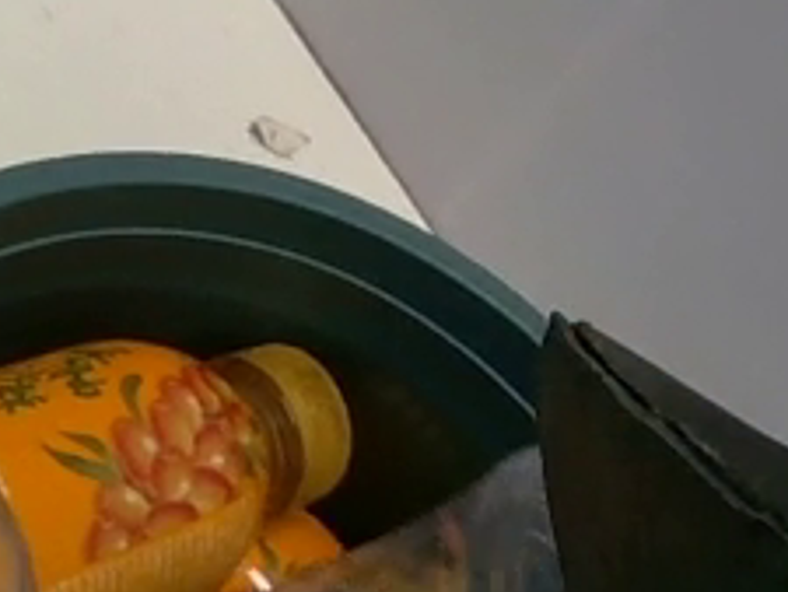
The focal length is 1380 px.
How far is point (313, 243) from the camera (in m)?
0.32
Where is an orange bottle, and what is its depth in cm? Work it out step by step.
Location: (141, 460)
Endpoints: (104, 343), (219, 587)
Size in pixels = sqrt((219 - 104)^2 + (587 - 343)^2) = 270 px
Physical size ≈ 5.6 cm
Distance from the camera = focal length * physical size / size in pixels = 1380 * 5.6 / 270 = 28.6 cm
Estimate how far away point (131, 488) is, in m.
0.27
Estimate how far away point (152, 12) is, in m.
0.69
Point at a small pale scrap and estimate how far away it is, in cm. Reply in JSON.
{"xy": [274, 134], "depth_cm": 67.1}
